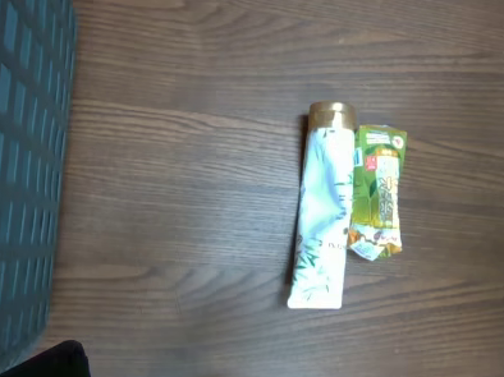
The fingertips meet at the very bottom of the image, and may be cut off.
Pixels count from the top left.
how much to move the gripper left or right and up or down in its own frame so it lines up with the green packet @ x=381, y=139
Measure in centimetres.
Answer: 8.4 right, 4.4 down
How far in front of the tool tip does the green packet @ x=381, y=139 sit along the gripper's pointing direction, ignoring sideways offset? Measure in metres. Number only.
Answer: 0.353
